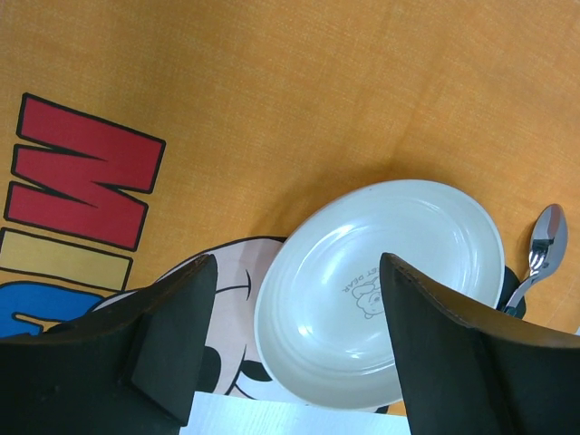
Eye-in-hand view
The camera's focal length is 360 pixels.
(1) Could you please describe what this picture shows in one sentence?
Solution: Seen from above between two dark gripper fingers, a pale oval plate and some shiny metal cutlery lie on an orange cloth printed with colourful letters and a cartoon figure.
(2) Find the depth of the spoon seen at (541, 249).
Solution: ~0.303 m
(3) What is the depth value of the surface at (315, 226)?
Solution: ~0.229 m
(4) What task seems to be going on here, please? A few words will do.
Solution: Handling or arranging tableware
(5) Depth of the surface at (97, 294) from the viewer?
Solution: ~0.233 m
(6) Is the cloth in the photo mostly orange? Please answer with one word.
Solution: Yes
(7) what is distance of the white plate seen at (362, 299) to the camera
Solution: ~0.281 m
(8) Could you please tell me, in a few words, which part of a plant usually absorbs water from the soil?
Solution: The roots
